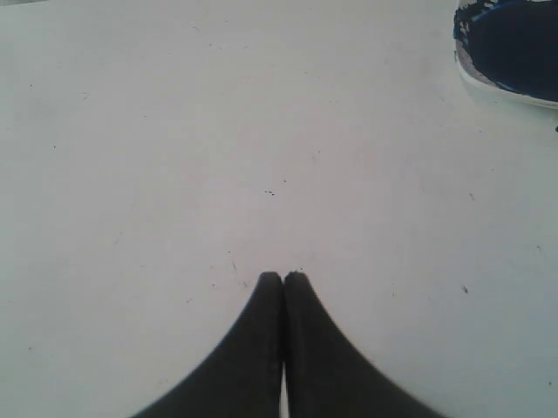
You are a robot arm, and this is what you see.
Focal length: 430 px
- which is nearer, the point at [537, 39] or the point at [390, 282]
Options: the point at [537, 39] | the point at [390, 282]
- the point at [390, 282]
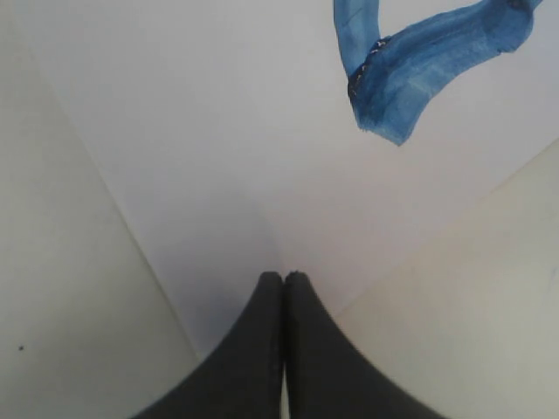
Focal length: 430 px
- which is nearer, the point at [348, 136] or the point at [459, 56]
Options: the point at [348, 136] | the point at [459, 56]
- the point at [348, 136]
